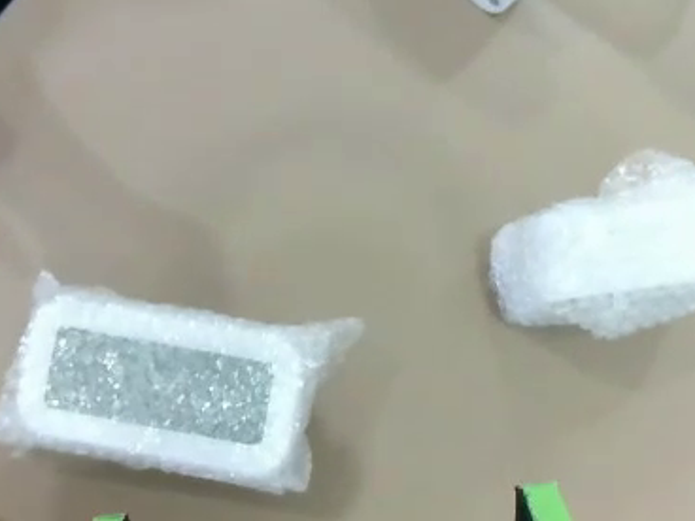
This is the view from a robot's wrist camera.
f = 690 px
### What's the range from the camera to point (342, 252)? Don't use digits.
Forty centimetres

### Point (546, 363) is how far from point (238, 431)? Don't use digits.
Twenty centimetres

### Judge whether point (55, 182) lies more than 70 centimetres away from the camera. Reply YES or NO.
NO

